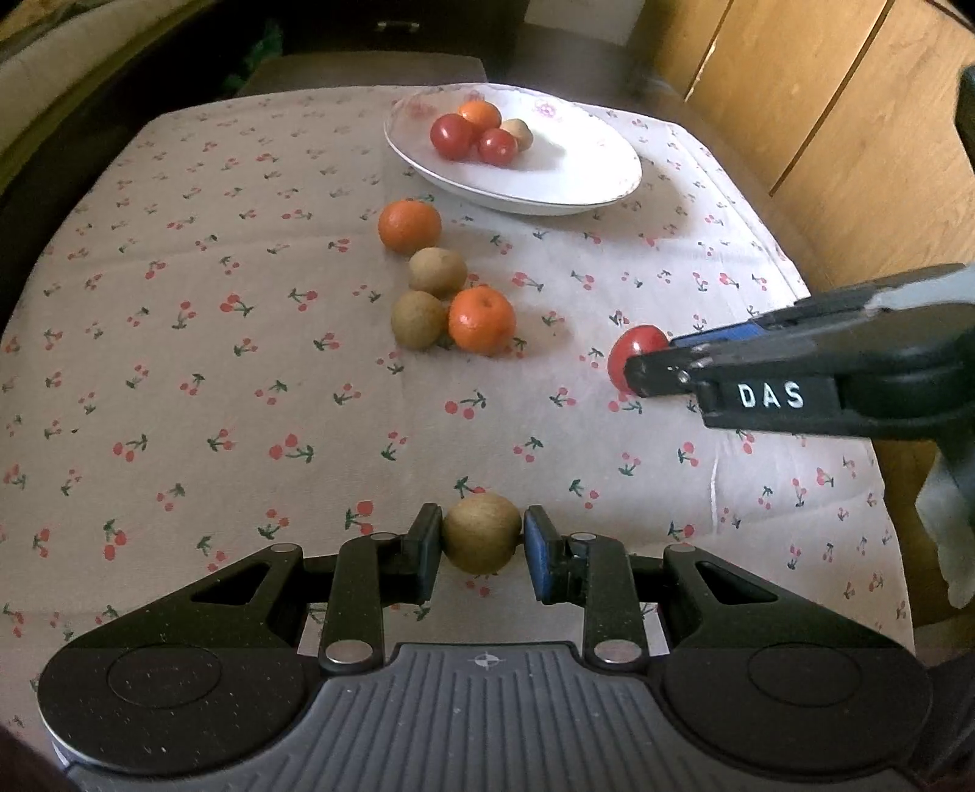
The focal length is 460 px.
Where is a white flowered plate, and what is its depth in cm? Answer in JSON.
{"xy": [580, 166], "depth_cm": 31.7}
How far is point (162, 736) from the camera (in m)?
0.04
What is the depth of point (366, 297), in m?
0.23
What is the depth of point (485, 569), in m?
0.14
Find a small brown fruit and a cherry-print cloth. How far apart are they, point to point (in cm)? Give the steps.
Small brown fruit: at (418, 323), depth ≈ 20.6 cm
Cherry-print cloth: at (208, 386), depth ≈ 18.7 cm
Difference in the image plane ≈ 10.4 cm
Depth difference = 20.6 - 18.7 = 1.9 cm
Straight-line distance = √(difference in the image plane² + depth difference²) = √(10.4² + 1.9²) = 10.6 cm
